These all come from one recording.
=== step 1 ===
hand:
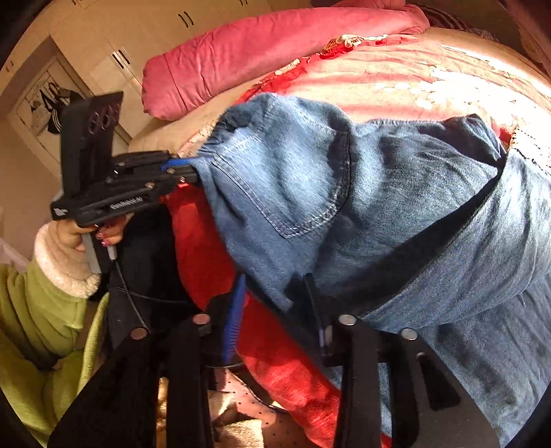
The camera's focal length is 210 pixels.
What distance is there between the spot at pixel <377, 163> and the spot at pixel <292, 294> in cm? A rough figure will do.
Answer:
10 cm
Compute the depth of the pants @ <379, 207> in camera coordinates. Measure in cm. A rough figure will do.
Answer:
12 cm
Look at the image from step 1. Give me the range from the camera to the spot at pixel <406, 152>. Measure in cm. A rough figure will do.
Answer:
12 cm
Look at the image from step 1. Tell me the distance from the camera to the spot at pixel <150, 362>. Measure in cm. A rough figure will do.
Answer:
5 cm
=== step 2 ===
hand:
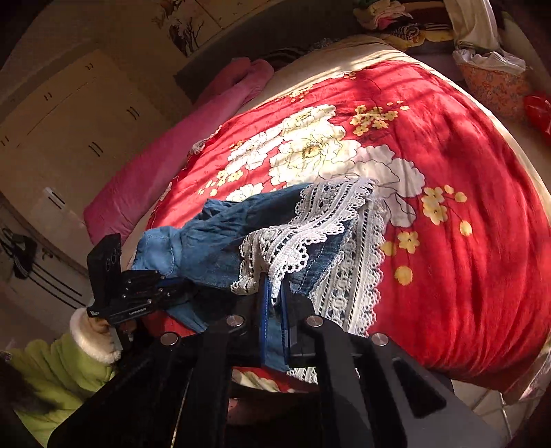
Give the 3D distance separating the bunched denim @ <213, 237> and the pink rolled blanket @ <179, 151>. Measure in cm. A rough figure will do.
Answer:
66 cm
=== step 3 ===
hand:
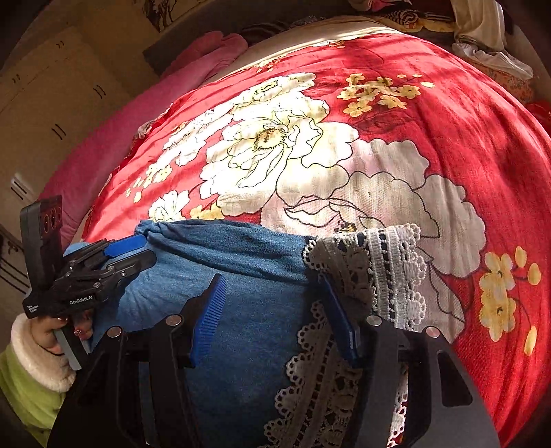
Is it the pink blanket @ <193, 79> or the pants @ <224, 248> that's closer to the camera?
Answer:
the pants
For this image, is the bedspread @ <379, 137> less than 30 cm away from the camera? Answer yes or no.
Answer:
yes
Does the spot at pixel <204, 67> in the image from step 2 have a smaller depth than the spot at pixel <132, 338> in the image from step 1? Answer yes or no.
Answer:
no
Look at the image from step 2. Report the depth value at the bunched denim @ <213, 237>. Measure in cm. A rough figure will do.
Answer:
32 cm
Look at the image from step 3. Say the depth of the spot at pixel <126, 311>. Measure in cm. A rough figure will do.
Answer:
15 cm
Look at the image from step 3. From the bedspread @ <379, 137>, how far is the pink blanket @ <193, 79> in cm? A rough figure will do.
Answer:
88 cm
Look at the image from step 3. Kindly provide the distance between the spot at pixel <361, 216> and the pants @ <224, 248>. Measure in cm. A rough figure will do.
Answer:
9 cm
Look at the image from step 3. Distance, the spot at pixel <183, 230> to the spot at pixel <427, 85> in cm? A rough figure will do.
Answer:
29 cm
